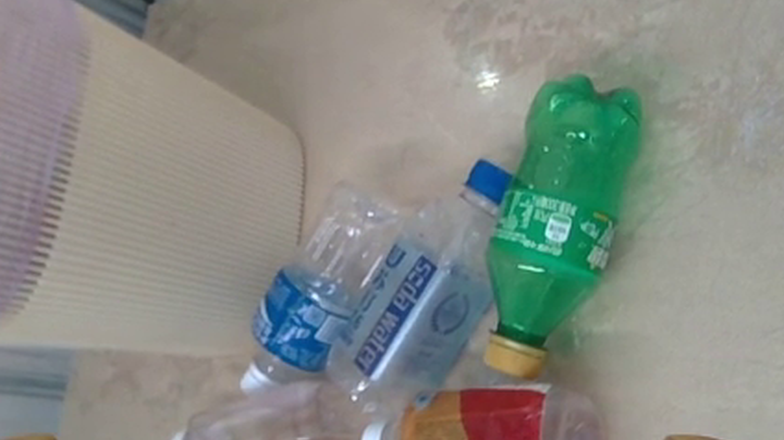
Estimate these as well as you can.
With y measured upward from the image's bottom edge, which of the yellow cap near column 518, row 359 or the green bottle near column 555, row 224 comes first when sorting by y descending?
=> The green bottle.
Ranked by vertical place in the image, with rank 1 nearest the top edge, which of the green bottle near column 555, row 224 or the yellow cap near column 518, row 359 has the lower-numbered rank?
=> The green bottle.
